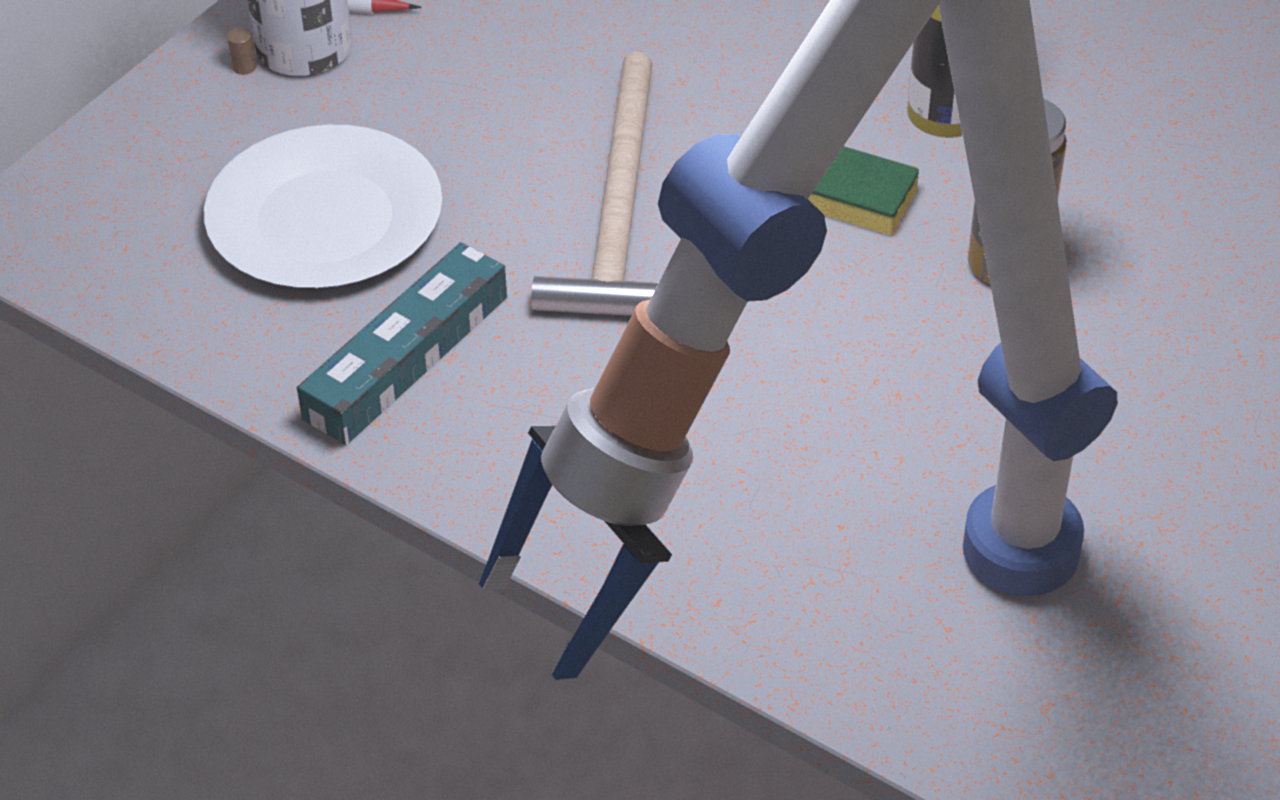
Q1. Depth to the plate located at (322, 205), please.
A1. It's 1.95 meters away.

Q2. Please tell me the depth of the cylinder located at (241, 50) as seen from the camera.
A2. 2.05 meters from the camera.

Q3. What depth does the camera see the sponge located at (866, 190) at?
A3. Close to 1.92 meters.

